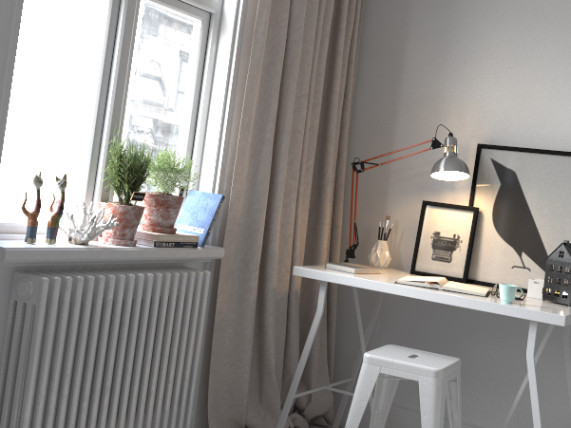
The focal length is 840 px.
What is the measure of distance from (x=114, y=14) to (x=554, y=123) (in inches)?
74.9

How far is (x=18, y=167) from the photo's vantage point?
2.70 metres

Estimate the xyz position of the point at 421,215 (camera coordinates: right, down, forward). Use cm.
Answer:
(61, 1, 377)

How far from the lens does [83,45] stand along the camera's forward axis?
2851 mm

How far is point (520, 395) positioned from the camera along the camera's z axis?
3.27 meters

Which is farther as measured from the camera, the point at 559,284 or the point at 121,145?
the point at 559,284

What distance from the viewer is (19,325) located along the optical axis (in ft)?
8.42

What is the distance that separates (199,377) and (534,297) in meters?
1.37

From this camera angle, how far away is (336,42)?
3.84 meters

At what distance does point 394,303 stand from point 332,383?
18.8 inches

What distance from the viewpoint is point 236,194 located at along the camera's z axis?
11.1ft

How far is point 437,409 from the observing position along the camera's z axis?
296cm

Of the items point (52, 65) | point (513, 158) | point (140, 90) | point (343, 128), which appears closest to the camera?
point (52, 65)

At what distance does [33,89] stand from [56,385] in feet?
3.04

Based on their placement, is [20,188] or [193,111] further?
[193,111]

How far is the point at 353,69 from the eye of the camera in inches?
157

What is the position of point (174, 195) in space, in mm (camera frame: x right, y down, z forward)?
(-408, -68, 3119)

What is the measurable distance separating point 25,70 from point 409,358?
167 cm

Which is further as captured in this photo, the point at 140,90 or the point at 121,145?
the point at 140,90

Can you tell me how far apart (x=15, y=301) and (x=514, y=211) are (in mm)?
2077

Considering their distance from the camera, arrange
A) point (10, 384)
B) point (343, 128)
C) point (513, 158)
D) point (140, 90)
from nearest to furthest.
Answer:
point (10, 384) → point (140, 90) → point (513, 158) → point (343, 128)

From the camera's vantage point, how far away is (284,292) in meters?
3.65

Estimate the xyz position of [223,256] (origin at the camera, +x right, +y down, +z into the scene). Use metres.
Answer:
(-0.24, 0.17, 3.35)
